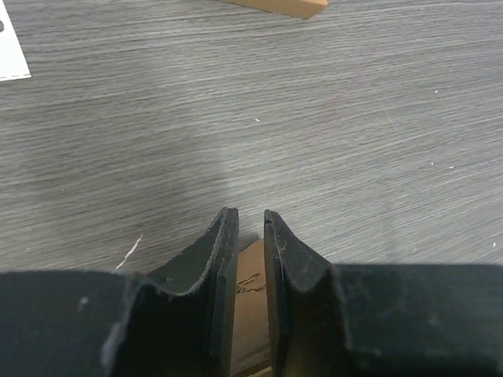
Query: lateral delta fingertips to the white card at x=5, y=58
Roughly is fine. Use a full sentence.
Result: The arm's lateral step to align the jaws with the white card at x=5, y=58 is 12 cm to the left.
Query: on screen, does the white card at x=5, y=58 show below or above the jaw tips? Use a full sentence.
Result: The white card at x=5, y=58 appears above the jaw tips in the frame.
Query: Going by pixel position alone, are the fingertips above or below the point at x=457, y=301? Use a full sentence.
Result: In the camera image, the fingertips are above the point at x=457, y=301.
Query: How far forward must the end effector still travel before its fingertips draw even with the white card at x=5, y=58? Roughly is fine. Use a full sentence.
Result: The gripper's remaining advance to be level with the white card at x=5, y=58 is 7 cm.
